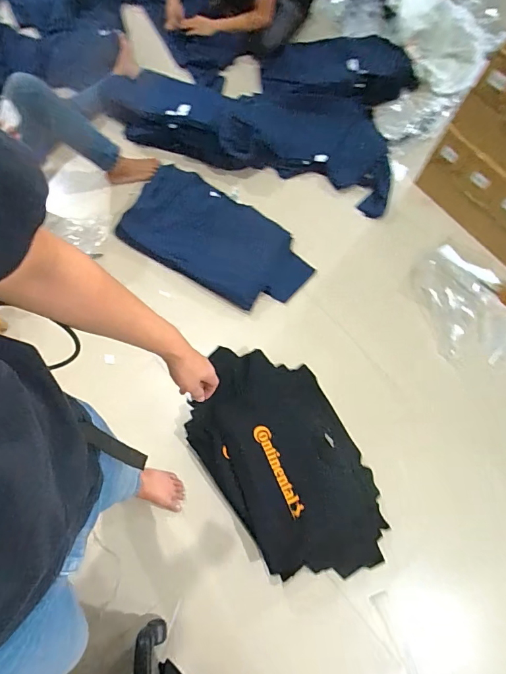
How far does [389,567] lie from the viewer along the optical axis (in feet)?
4.019

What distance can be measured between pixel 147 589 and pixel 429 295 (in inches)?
55.17

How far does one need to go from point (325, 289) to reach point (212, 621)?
119.9 centimetres

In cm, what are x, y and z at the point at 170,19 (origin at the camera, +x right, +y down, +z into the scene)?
(-41.9, -161.0, 202.1)

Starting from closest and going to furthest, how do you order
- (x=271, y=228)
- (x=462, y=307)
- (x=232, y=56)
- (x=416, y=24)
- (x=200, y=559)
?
(x=200, y=559) < (x=462, y=307) < (x=271, y=228) < (x=416, y=24) < (x=232, y=56)

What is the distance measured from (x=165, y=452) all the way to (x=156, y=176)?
1.136m

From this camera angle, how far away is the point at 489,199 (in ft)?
4.863

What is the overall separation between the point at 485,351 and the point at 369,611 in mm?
1003

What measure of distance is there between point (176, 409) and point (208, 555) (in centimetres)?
45.4

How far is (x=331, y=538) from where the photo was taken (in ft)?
4.079

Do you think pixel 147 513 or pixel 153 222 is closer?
pixel 147 513

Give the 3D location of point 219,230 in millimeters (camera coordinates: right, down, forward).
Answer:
(-134, -430, 1602)

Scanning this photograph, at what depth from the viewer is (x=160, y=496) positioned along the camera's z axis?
1.241 metres

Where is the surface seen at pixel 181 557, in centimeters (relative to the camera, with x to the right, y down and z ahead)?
(-21.6, 66.5, 120.5)

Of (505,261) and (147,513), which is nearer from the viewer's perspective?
(147,513)

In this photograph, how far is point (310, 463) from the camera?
4.255 ft

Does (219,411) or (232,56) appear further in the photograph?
(232,56)

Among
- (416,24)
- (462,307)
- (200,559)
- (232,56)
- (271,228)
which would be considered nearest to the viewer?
(200,559)

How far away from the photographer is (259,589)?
119.9 centimetres

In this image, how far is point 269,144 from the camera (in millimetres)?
1805

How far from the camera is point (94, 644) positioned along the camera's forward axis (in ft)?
3.609

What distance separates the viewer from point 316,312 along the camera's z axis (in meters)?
1.569

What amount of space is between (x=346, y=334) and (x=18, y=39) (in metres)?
2.218
